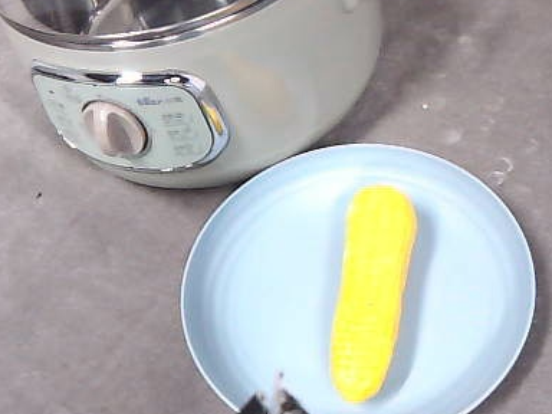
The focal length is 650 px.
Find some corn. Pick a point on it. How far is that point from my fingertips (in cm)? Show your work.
Where the fingertips would meet: at (272, 409), depth ~ 13.4 cm
Corn: at (371, 291), depth ~ 34.8 cm
Forward = object depth - fingertip depth = 34.8 - 13.4 = 21.4 cm
Right of the fingertips ~ 5.3 cm
Down from the fingertips ~ -2.2 cm
Total distance = sqrt(forward**2 + right**2 + down**2) = sqrt(21.4**2 + 5.3**2 + (-2.2)**2) = 22.2 cm
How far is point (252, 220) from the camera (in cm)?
42.0
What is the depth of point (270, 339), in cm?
38.0
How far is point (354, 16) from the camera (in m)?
0.383
